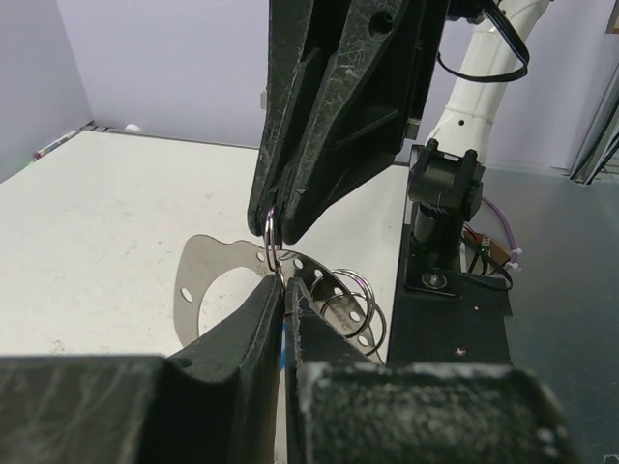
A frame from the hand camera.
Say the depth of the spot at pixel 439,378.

1.3 inches

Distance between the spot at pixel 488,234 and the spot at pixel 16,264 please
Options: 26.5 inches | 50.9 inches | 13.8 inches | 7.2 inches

26.5 inches

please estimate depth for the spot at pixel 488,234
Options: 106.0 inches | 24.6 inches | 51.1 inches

24.6 inches

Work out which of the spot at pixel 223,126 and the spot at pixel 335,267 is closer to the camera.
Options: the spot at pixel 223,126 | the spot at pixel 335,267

the spot at pixel 335,267

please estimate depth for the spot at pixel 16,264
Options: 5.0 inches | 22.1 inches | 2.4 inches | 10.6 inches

22.1 inches

